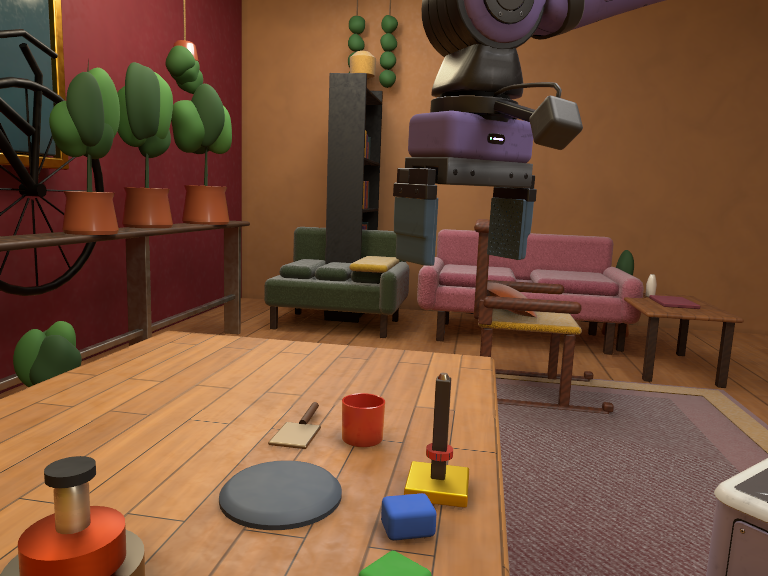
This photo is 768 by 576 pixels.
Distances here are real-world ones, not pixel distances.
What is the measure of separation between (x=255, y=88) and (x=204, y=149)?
239.0cm

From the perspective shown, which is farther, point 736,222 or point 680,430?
point 736,222

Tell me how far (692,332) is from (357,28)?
469.7cm

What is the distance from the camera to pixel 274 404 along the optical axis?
1296mm

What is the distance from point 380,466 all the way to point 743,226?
6.137m

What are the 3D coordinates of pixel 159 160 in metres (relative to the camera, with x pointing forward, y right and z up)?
(4.963, -1.944, 1.104)

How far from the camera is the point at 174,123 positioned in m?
4.193

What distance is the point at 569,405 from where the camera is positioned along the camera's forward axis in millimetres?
3449

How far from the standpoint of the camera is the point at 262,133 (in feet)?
21.483

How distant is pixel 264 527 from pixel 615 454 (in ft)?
8.055

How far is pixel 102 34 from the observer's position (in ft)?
13.573

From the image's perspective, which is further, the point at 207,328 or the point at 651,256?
the point at 651,256

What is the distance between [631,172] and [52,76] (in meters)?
5.210

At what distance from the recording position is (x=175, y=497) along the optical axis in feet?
2.914

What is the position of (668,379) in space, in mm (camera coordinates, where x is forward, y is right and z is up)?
(4257, 2113, -680)

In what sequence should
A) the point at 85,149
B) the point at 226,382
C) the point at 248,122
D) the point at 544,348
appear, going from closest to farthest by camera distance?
the point at 226,382
the point at 85,149
the point at 544,348
the point at 248,122

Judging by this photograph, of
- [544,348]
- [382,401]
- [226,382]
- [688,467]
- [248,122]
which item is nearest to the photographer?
[382,401]

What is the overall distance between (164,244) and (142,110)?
5.932ft

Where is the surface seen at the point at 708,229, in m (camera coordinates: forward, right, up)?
(5.903, 3.342, 0.603)

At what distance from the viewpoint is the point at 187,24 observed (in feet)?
17.299

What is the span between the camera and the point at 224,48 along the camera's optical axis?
19.780 ft

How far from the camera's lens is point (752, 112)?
5.679 meters

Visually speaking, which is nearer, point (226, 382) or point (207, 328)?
point (226, 382)
